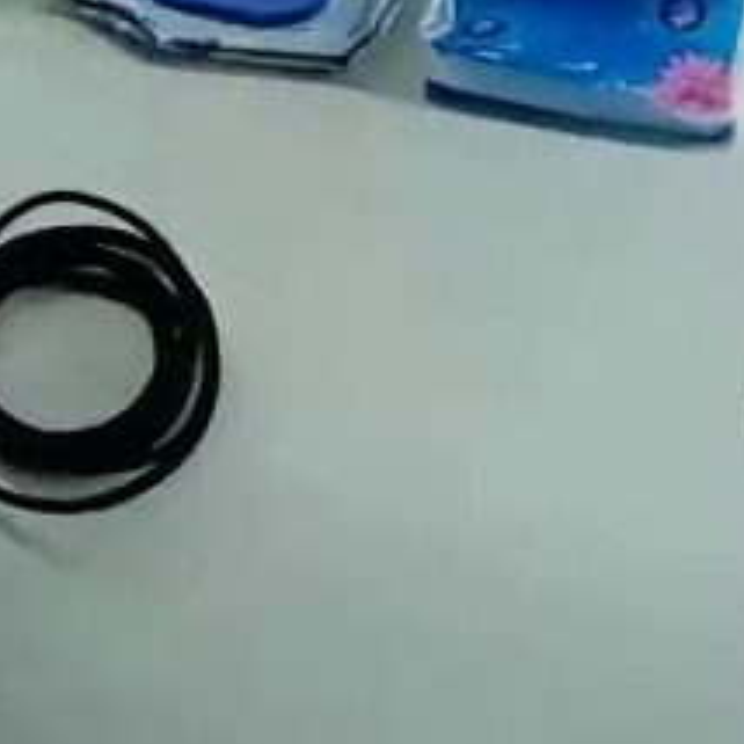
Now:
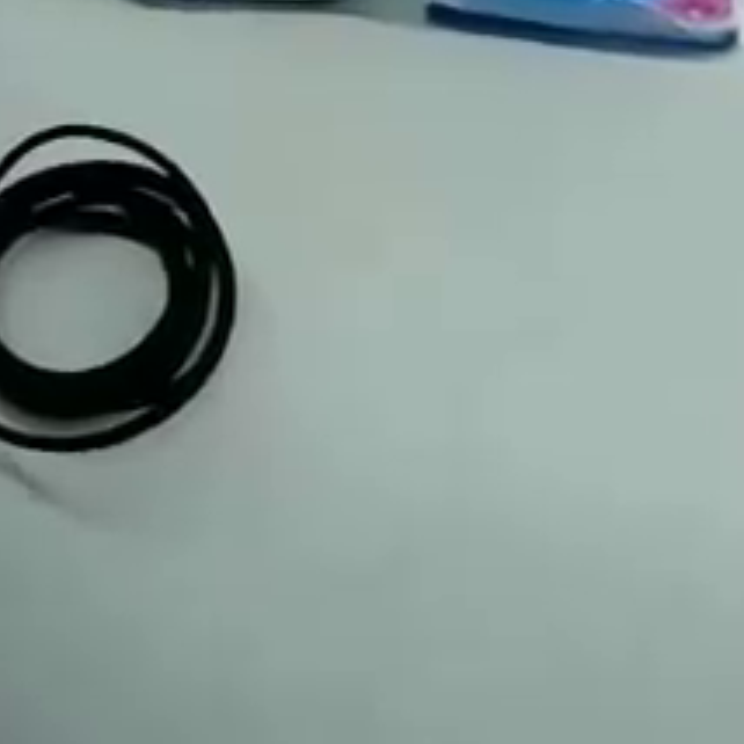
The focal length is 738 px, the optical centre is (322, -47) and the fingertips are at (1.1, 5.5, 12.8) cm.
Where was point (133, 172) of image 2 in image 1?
[124, 238]
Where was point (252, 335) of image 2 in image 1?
[237, 410]
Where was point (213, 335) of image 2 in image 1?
[197, 408]
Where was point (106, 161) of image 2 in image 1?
[97, 226]
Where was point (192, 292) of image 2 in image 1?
[179, 362]
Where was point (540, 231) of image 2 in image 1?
[525, 320]
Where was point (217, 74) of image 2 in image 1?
[216, 142]
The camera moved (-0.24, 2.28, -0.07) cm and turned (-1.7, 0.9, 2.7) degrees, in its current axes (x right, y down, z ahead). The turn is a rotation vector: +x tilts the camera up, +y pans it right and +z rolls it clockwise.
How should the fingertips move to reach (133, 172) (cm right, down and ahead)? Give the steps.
In image 1: (124, 238)
Lens distortion: too large to triangulate
Depth ~ 26.4 cm
Right of the camera ~ -7.2 cm
Down from the camera ~ 8.3 cm
Offset = (right, down, depth) - fingertips = (-7.2, 8.3, 26.4) - (1.1, 5.5, 12.8) = (-8.3, 2.8, 13.6) cm
Between the fingers? no
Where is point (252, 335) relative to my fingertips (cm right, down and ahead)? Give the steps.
In image 1: (237, 410)
Lens distortion: too large to triangulate
Depth ~ 21.6 cm
Right of the camera ~ -2.3 cm
Down from the camera ~ 12.4 cm
Offset = (right, down, depth) - fingertips = (-2.3, 12.4, 21.6) - (1.1, 5.5, 12.8) = (-3.4, 6.9, 8.8) cm
Between the fingers? no
